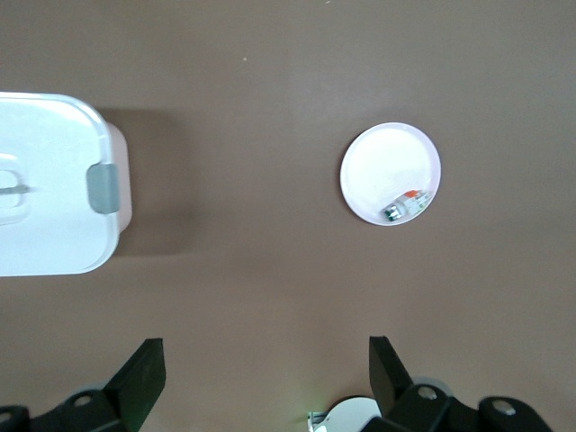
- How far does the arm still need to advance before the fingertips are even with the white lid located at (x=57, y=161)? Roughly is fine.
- Around 12 in to go.
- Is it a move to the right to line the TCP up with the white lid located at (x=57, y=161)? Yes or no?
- no
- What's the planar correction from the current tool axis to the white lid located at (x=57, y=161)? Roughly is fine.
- Move 12 in left and 4 in up.
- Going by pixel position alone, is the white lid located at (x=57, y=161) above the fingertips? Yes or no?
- Yes.
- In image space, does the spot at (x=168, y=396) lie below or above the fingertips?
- The spot at (x=168, y=396) appears below the fingertips in the 2D image.
